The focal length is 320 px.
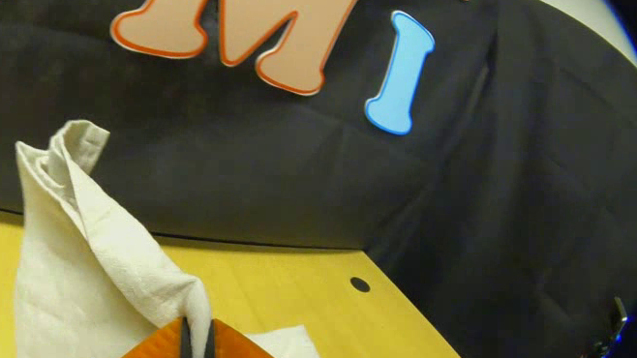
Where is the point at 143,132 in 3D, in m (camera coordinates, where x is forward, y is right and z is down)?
(0.326, -0.206, -0.068)

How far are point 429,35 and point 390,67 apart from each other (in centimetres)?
14.9

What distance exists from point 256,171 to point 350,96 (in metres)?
0.210

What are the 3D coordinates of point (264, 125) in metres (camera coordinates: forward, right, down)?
(0.425, -0.073, -0.086)

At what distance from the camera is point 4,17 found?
14.4 centimetres

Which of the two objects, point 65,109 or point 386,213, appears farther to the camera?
point 386,213

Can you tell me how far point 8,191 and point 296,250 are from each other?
1.826ft

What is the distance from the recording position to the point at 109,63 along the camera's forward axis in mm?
253

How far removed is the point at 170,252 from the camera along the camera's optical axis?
17.23 inches

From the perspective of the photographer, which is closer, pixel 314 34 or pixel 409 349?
pixel 314 34

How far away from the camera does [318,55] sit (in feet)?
1.343

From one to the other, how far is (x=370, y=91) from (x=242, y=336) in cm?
48.9

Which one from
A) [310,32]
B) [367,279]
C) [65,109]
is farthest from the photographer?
[367,279]

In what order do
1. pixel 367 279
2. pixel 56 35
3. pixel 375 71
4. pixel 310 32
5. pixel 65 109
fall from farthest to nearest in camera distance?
pixel 367 279, pixel 375 71, pixel 310 32, pixel 65 109, pixel 56 35

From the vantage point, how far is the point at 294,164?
503mm

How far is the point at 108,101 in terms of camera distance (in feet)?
0.909

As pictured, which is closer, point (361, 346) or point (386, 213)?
point (361, 346)

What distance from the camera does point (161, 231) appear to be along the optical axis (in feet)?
1.423

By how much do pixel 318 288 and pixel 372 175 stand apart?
28.0cm

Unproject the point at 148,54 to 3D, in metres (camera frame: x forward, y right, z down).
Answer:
(0.274, -0.171, -0.159)

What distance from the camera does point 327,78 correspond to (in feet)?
1.458

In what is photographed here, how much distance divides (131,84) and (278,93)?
0.640 feet

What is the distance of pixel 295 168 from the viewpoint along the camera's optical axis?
511 millimetres
